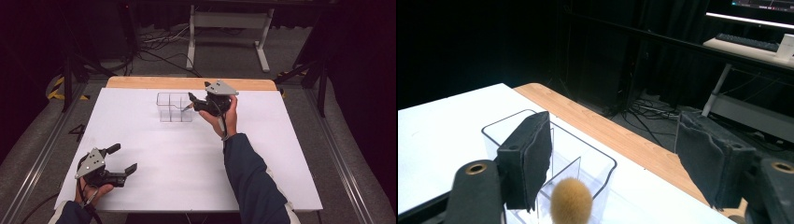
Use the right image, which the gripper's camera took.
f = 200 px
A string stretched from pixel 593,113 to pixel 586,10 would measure 4 feet.
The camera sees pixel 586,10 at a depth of 5 feet.
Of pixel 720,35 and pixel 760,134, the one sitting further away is pixel 760,134.
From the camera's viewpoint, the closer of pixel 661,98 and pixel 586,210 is pixel 586,210.
